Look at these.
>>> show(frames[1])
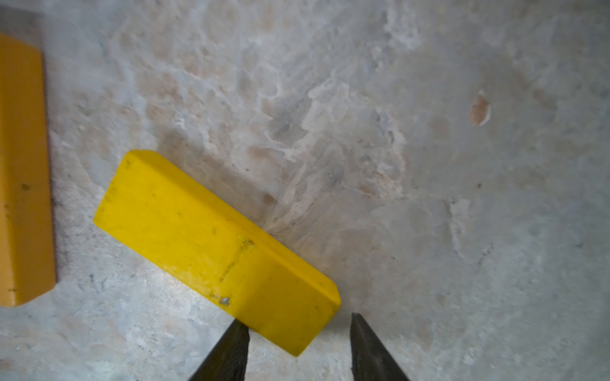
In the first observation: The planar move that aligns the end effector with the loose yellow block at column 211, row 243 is 0.030 m left and 0.042 m up.
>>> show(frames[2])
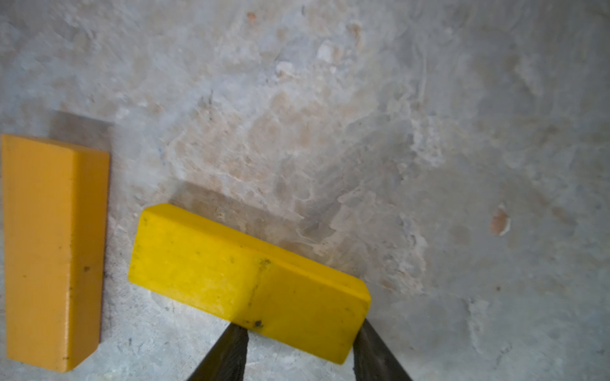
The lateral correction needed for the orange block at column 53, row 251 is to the left.
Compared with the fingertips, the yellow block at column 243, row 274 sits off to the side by 0.020 m left.
